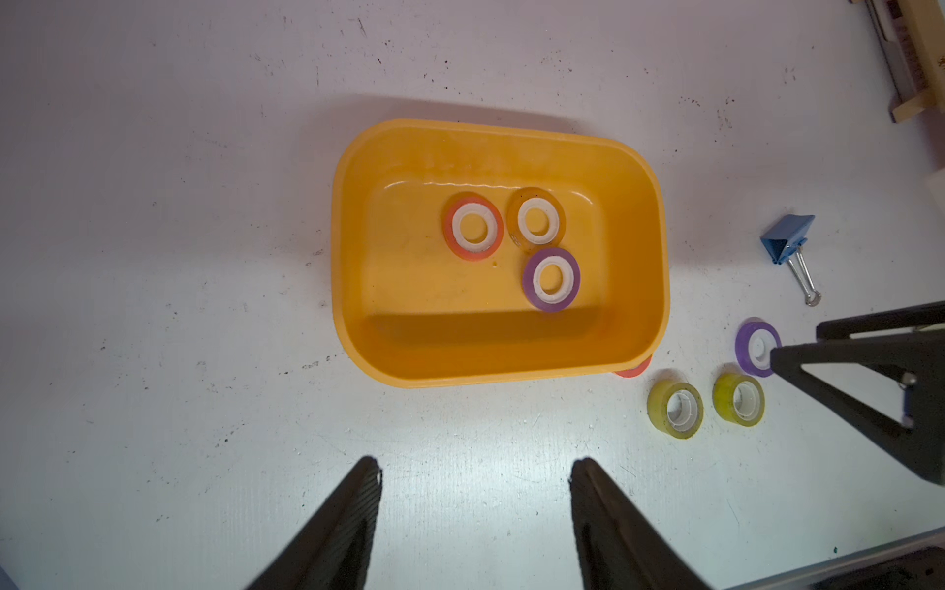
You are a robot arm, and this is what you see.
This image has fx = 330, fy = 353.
[request] Grasp planning: width of the shallow yellow-orange plastic tray?
[reply] 6.5 inches
[request] Not the length, the width: how wide is the yellow-tinted roll located at (674, 404)?
[reply] 2.1 inches
[request] Camera distance of the blue binder clip?
[reply] 14.0 inches
[request] The shallow yellow-orange plastic tray, length end to end?
[reply] 9.6 inches
